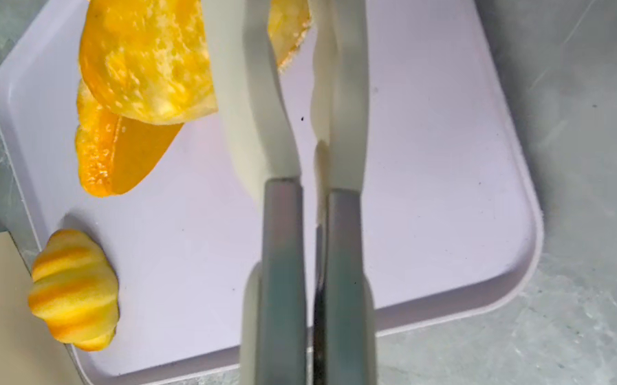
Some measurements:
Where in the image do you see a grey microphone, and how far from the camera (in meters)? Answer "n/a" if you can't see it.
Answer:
n/a
what depth is the lilac tray at (436, 188) at
Answer "n/a" if you can't see it.
Answer:
0.221 metres.
How far is pixel (609, 263) from where the picture was taken?
Answer:
0.187 metres.
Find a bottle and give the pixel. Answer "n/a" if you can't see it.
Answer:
n/a
Can you see the oval bun? (Y/N)
Answer:
Y.
